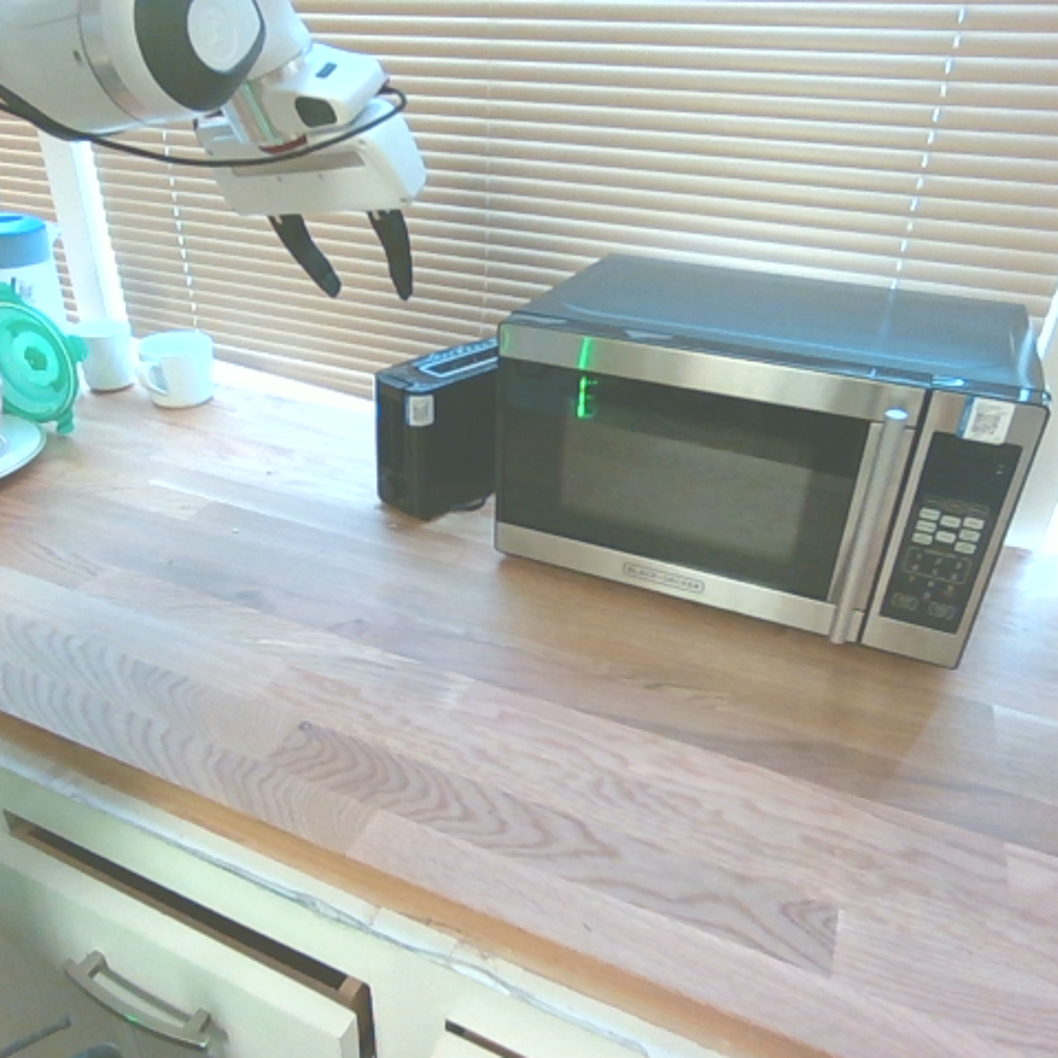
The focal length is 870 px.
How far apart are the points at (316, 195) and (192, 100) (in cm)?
17.1
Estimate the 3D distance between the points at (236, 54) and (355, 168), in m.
0.14
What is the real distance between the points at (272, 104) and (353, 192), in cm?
9.2
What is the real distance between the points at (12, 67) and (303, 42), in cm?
19.7
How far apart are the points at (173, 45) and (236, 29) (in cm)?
5.2
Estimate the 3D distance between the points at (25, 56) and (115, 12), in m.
0.09
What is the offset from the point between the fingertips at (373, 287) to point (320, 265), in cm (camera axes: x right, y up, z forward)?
-4.8, 1.8, -0.8
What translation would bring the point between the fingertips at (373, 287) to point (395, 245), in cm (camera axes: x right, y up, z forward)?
2.8, 1.6, -7.1
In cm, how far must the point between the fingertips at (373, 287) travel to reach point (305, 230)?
7.9
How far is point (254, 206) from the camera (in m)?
0.77
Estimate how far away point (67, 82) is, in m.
0.57
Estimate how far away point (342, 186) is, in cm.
70.7
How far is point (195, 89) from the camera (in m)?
0.56
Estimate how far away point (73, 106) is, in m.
0.59
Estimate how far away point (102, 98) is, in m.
0.57
